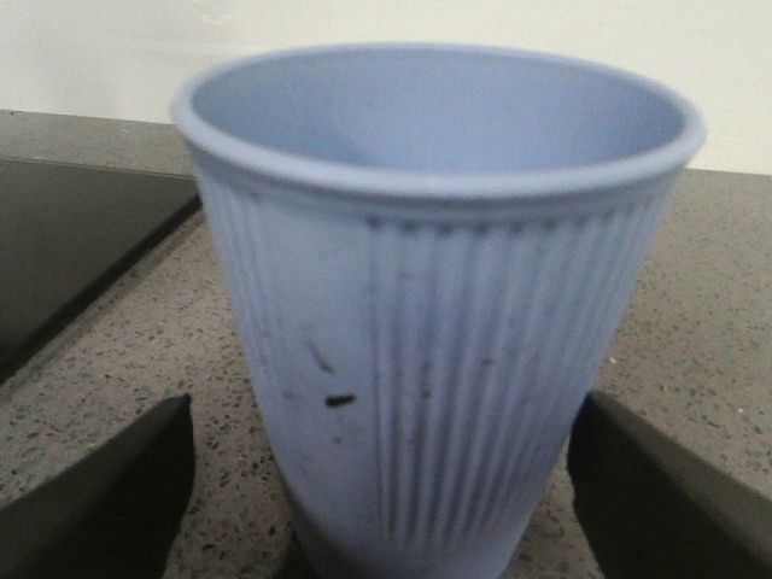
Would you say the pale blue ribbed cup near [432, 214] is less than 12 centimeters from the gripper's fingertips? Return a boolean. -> True
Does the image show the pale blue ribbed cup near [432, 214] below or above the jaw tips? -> Above
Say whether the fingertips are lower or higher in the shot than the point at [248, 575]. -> Higher
